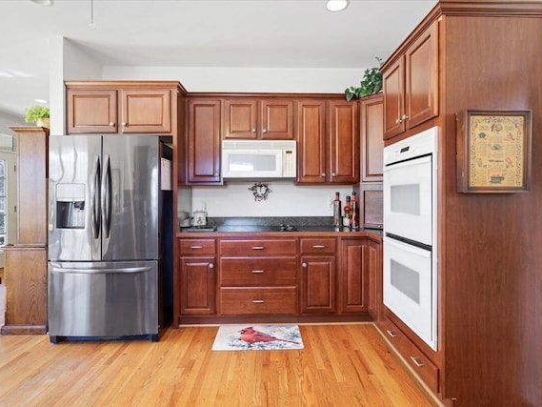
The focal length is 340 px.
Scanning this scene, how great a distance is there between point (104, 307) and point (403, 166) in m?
2.59

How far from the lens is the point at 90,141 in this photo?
2.85 metres

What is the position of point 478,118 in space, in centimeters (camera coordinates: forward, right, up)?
(168, 104, 42)

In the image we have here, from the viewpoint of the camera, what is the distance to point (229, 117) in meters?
3.45

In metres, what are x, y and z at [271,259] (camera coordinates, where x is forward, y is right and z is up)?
(3.17, 0.00, -0.52)

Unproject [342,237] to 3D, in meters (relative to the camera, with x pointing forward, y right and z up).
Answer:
(3.19, 0.67, -0.32)

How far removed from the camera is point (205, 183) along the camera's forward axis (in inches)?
137

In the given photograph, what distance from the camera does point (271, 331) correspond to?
3.07m

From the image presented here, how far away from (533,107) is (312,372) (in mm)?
2090

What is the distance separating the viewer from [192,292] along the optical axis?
10.4ft

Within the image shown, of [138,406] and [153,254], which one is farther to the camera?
[153,254]

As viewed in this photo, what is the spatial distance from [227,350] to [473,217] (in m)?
2.03

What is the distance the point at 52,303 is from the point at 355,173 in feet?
9.81

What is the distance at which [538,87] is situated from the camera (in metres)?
1.75

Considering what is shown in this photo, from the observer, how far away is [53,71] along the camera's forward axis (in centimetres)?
314

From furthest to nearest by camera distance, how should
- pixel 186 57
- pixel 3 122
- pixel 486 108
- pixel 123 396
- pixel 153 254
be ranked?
1. pixel 3 122
2. pixel 186 57
3. pixel 153 254
4. pixel 123 396
5. pixel 486 108

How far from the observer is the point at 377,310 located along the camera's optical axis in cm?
293

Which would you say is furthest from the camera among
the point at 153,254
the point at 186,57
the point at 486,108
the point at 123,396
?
the point at 186,57

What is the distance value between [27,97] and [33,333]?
12.0ft

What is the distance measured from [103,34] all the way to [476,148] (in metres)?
3.15

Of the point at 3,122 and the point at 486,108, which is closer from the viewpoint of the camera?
the point at 486,108

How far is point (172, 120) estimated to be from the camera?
10.3 feet
